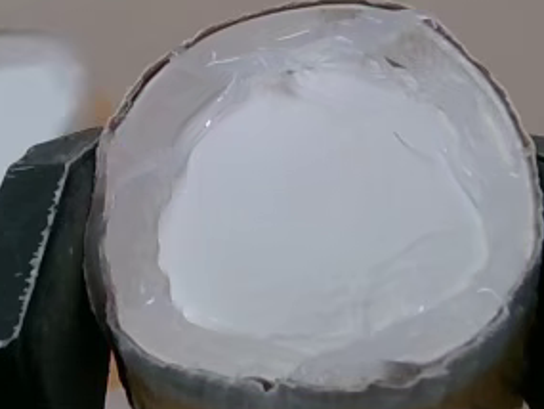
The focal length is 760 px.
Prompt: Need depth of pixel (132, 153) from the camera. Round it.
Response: 0.09m

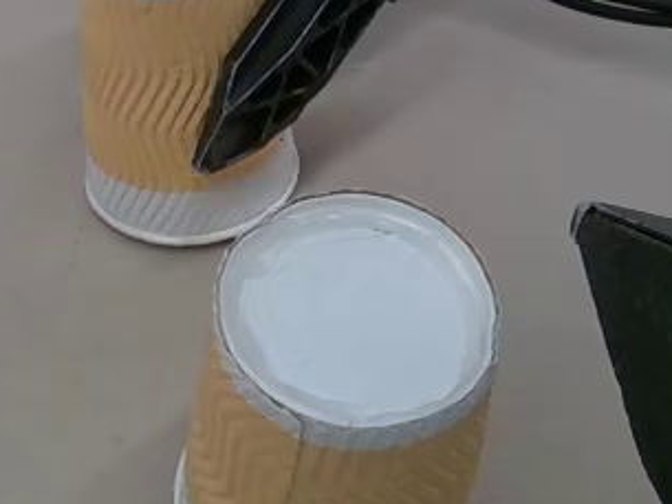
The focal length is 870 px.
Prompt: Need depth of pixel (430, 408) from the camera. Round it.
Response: 0.14m

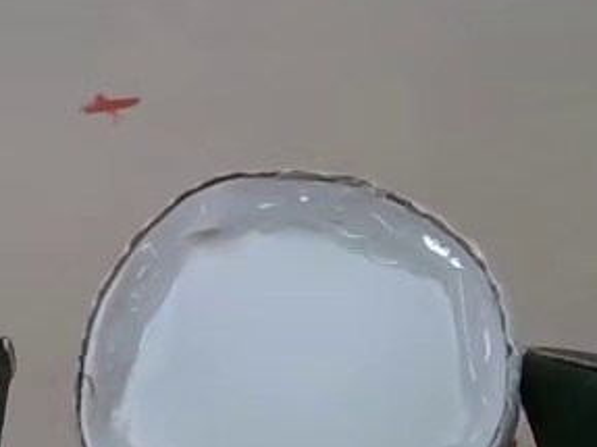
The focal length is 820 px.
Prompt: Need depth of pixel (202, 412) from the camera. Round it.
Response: 0.09m

